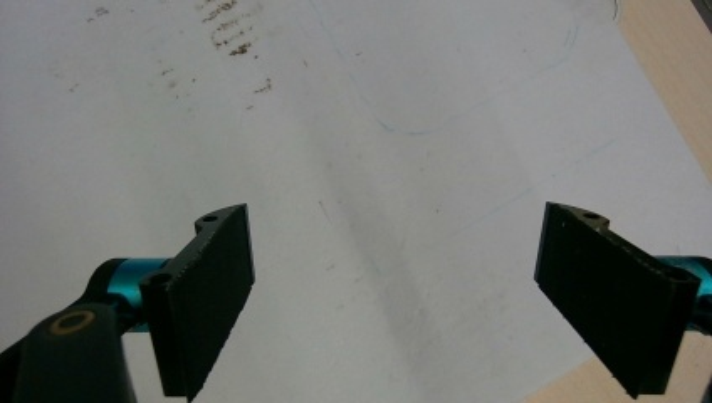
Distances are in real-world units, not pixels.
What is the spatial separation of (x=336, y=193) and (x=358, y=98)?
0.234ft

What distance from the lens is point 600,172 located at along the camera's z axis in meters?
0.268

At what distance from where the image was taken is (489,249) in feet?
0.848

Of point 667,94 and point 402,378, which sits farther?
point 667,94

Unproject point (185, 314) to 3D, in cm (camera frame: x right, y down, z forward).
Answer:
(-3.2, 2.1, 6.8)

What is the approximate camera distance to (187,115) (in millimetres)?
256

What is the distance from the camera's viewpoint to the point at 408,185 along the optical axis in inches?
10.21

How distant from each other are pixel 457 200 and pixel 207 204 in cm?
17.5

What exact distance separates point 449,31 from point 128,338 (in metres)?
0.313

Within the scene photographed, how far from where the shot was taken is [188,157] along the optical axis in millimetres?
254

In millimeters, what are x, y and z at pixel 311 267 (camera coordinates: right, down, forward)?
(-30, 46, 251)

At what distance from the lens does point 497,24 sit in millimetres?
275

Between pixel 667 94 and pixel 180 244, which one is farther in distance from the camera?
pixel 667 94

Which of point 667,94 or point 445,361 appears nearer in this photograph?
point 445,361

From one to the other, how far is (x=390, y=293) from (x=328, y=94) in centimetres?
14.7

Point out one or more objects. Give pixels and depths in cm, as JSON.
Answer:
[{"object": "white sheet", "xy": [378, 126], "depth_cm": 26.2}]

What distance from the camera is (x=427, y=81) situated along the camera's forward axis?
0.877ft

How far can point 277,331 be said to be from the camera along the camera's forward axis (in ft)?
0.807
